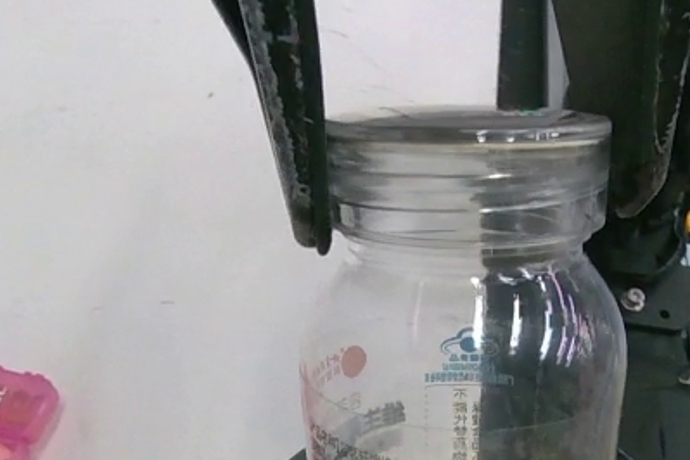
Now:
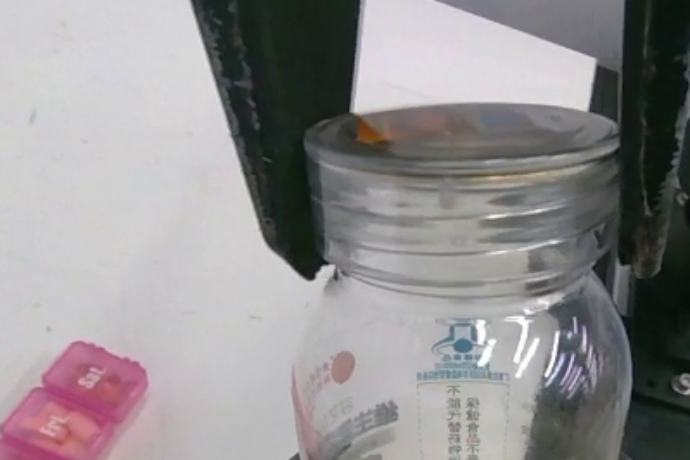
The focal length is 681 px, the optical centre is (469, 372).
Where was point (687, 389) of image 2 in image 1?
[637, 305]
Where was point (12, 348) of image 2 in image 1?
out of view
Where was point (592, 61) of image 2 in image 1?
out of view
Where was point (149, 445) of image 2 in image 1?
[73, 459]
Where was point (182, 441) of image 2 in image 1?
[108, 449]
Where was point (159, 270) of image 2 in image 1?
[54, 268]
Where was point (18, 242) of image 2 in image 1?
out of view
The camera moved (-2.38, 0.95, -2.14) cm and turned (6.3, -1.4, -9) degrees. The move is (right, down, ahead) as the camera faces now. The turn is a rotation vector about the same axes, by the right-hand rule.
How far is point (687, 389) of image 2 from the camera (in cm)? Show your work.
In image 1: (637, 305)
Lens distortion: small
Without the rotation = (637, 305) rotated by (-6.3, 1.4, 9) degrees = (657, 408)
Parallax in x = 657 - 687 = -30 px
Pixels from centre = 657 - 469 = 188 px
Depth = (focal length × move right - pixels from centre × move ahead) / parallax = (681 × (-2.38) - 188 × (-2.14)) / (-30) = (-1620.78 - (-402.32)) / (-30) = -1218.46 / (-30) = 40.6 cm
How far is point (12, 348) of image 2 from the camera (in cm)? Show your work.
In image 1: out of view, so can't triangulate
Estimated depth ≈ 33.2 cm
